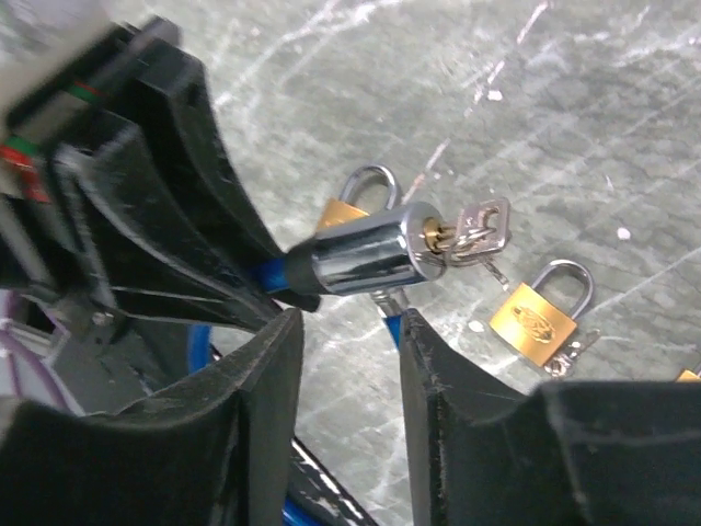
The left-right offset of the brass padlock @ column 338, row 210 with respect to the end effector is 1.7 cm left.
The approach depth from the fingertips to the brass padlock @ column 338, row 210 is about 14.4 cm.
